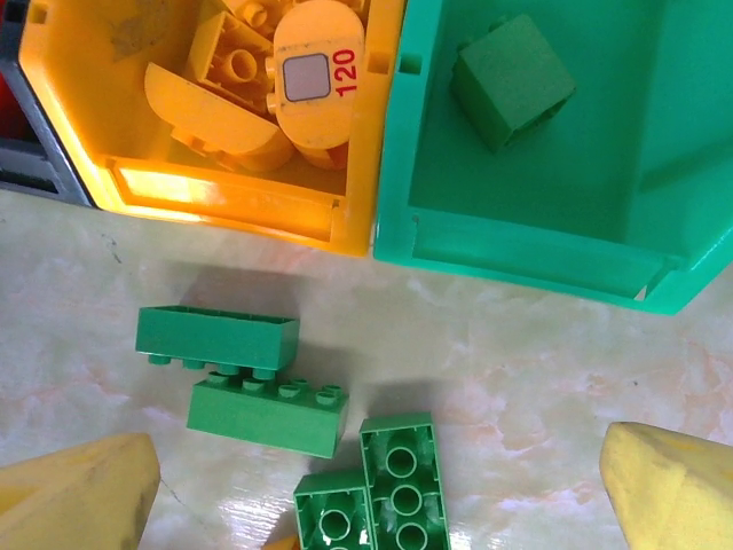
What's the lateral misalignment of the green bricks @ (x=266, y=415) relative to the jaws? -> About 0.044 meters left.
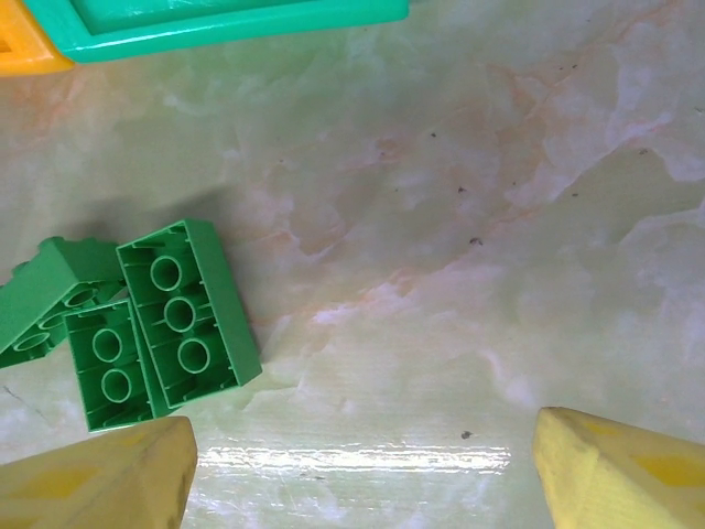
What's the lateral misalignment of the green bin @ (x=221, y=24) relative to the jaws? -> About 0.045 meters left.
